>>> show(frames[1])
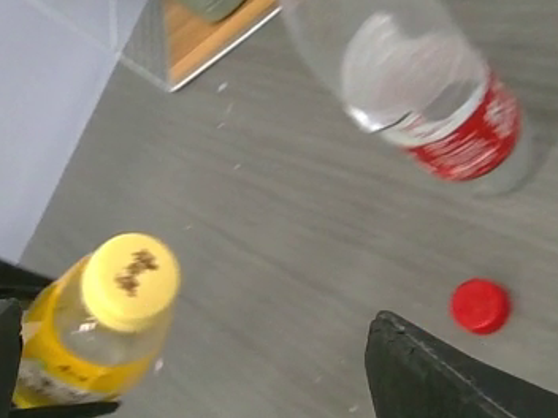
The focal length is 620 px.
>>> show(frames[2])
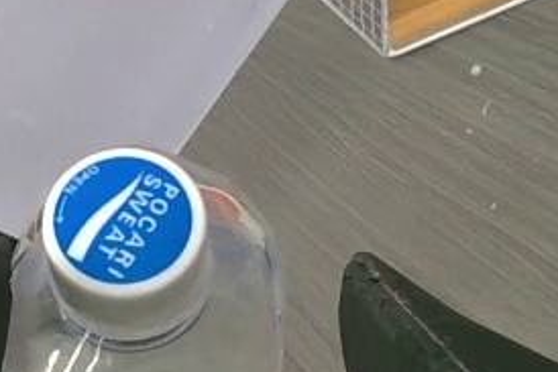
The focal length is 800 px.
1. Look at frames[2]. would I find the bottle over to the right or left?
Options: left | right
left
